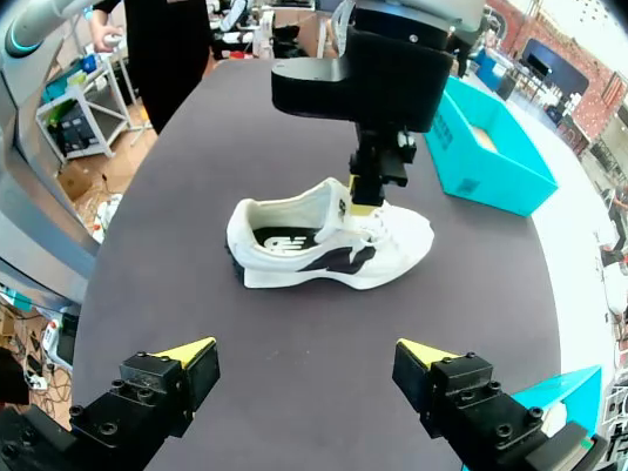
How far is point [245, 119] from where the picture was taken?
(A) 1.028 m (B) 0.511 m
B
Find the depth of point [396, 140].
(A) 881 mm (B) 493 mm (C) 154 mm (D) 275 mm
C
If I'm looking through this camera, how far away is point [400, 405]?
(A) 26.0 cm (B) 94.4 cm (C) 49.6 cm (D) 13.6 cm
A
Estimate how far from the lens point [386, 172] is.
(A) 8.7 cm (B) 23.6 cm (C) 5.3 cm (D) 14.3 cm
D
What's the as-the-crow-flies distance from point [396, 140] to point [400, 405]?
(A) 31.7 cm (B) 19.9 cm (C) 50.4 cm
A
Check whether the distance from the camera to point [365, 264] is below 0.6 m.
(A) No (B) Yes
B
